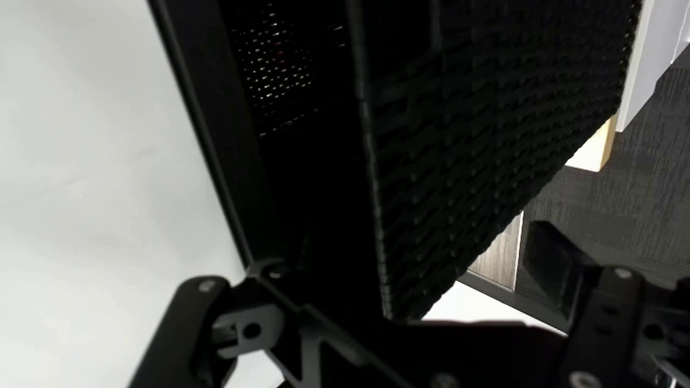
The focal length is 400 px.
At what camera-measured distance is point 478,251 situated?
21.8 centimetres

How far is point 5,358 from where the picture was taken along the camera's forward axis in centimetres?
10.0

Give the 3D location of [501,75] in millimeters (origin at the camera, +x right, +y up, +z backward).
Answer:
(71, 56, -184)

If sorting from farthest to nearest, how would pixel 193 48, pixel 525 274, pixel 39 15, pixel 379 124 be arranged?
pixel 525 274 → pixel 379 124 → pixel 193 48 → pixel 39 15

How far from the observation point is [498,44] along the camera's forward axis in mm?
174

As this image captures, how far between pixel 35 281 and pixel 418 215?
0.414 ft

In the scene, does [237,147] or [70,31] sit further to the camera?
[237,147]

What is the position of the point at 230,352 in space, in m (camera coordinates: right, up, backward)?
(-0.033, -0.045, -0.112)

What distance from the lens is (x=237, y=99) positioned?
11.9 cm

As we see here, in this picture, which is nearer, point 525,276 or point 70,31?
point 70,31

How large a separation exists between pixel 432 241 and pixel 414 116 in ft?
0.207

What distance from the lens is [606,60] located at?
0.295 metres

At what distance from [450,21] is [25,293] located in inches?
6.01

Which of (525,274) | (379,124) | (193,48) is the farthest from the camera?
(525,274)

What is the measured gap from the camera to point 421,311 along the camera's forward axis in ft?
0.611

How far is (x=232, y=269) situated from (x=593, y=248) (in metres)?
1.626

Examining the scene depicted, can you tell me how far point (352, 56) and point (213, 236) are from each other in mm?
73

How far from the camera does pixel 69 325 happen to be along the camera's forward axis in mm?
109

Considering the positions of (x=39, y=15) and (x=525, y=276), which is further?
(x=525, y=276)

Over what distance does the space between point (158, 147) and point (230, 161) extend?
0.069 feet

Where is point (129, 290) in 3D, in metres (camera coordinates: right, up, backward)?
(-0.065, -0.028, -0.118)

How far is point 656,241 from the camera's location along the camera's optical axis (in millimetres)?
1292

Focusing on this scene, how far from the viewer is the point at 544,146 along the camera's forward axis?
25.2cm
